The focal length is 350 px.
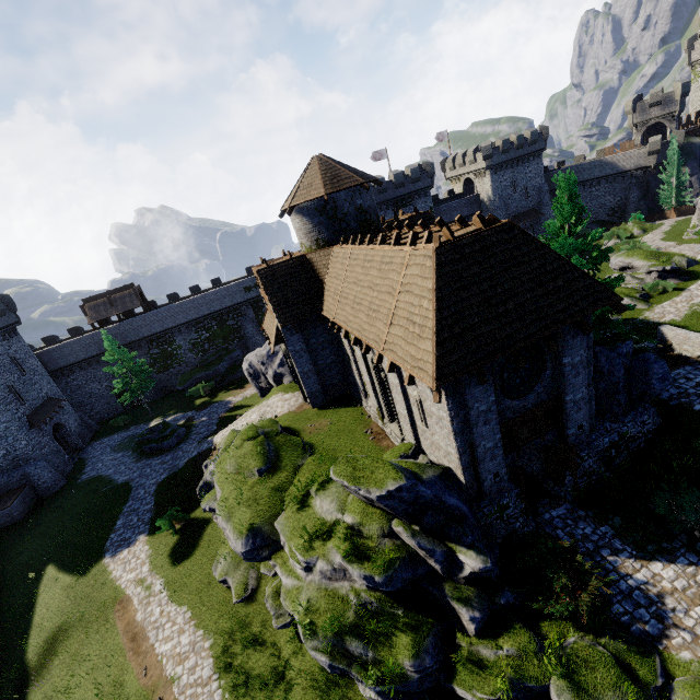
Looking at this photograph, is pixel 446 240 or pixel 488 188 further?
pixel 488 188

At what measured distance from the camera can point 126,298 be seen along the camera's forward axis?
1692 inches

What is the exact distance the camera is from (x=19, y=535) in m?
26.9

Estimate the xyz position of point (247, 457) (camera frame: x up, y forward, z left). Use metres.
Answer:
(-5.37, 17.45, 5.10)

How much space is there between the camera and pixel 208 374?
42156 mm

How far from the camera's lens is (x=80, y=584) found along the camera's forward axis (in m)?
20.8

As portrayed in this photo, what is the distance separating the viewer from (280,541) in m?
14.3

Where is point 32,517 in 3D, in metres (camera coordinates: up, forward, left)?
(-13.70, 28.56, 25.93)

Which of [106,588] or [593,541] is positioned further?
[106,588]

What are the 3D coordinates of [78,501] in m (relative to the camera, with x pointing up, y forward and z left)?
(-12.23, 28.27, 21.95)

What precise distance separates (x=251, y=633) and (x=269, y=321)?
16508mm

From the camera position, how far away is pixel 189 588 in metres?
17.9

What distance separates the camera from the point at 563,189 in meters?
13.5

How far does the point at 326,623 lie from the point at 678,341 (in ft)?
67.9

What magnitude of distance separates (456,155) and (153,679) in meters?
63.9

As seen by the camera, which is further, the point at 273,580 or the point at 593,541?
the point at 273,580

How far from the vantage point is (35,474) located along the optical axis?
30.7 meters

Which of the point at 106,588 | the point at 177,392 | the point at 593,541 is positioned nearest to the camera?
the point at 593,541

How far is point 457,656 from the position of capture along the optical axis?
10.3 metres

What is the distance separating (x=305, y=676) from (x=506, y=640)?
25.1 feet

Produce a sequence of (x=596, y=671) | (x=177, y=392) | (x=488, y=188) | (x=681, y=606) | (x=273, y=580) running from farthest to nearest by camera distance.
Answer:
(x=488, y=188)
(x=177, y=392)
(x=273, y=580)
(x=681, y=606)
(x=596, y=671)

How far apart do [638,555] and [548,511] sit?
2726 mm

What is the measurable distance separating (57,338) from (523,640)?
55.7 metres
